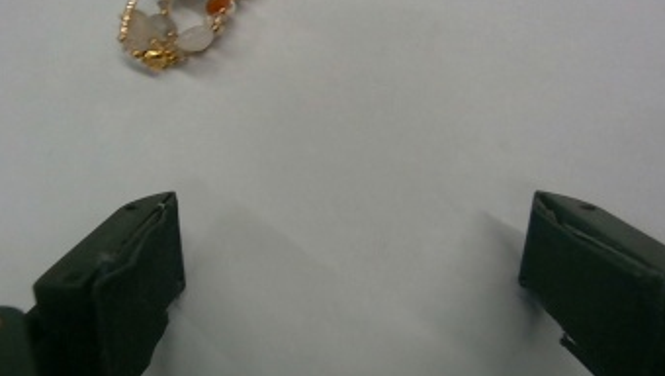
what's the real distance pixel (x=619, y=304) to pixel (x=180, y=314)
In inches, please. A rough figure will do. approx 4 in
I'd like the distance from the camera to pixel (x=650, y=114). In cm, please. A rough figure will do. Approximately 13 cm.
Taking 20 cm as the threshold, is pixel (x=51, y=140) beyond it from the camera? no
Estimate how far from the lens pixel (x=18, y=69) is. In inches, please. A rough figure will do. That's 5 in.
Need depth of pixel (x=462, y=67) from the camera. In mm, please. It's about 130 mm away.
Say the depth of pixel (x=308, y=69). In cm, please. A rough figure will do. 13 cm from the camera.
